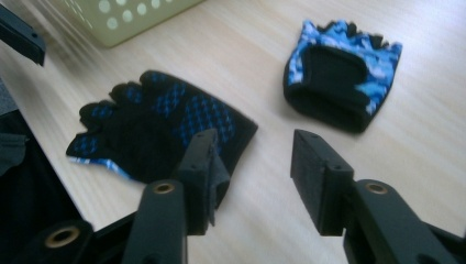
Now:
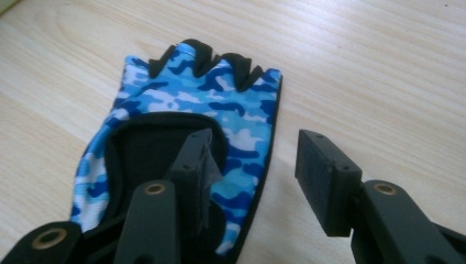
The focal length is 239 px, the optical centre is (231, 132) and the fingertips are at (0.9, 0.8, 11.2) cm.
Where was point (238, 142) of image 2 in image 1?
[374, 69]
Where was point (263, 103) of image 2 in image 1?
[390, 59]
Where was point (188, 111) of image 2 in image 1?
[347, 51]
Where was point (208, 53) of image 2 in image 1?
[354, 28]
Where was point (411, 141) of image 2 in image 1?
out of view
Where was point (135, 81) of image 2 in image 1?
[312, 33]
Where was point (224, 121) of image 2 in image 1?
[368, 60]
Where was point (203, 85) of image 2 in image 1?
[353, 41]
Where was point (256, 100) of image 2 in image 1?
[386, 56]
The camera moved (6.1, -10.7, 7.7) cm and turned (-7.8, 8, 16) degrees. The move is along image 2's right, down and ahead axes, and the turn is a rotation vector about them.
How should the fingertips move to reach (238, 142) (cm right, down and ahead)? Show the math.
Same point in image 1: (374, 69)
Lens distortion: small
Without the rotation = (374, 69) rotated by (7.8, -8, -16) degrees = (312, 6)
Disparity in y = 6 - 142 = -136 px
Pixels from centre = 6 - 132 = -126 px
Depth = (focal length · move down - pixels from centre · move ahead) / disparity = (239 · (-10.7) - (-126) · 7.7) / (-136) = (-2557.3 - (-970.2)) / (-136) = -1587.1 / (-136) = 11.7 cm
Right of the camera = (x - centre x) · depth / focal length = (238 - 231) · 11.7 / 239 = 0.3 cm
Down from the camera = (y - centre y) · depth / focal length = (142 - 132) · 11.7 / 239 = 0.5 cm
Offset = (right, down, depth) - fingertips = (0.3, 0.5, 11.7) - (0.9, 0.8, 11.2) = (-0.6, -0.3, 0.5) cm
Would the fingertips close on that exact spot? maybe
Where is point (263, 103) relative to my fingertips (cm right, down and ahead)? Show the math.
Same point in image 1: (390, 59)
Lens distortion: small
Without the rotation = (390, 59) rotated by (7.8, -8, -16) degrees = (325, -8)
Disparity in y = -8 - 103 = -111 px
Pixels from centre = -8 - 132 = -140 px
Depth = (focal length · move down - pixels from centre · move ahead) / disparity = (239 · (-10.7) - (-140) · 7.7) / (-111) = (-2557.3 - (-1078)) / (-111) = -1479.3 / (-111) = 13.3 cm
Right of the camera = (x - centre x) · depth / focal length = (263 - 231) · 13.3 / 239 = 1.8 cm
Down from the camera = (y - centre y) · depth / focal length = (103 - 132) · 13.3 / 239 = -1.6 cm
Offset = (right, down, depth) - fingertips = (1.8, -1.6, 13.3) - (0.9, 0.8, 11.2) = (0.9, -2.4, 2.1) cm
Would the fingertips close on that exact spot? no
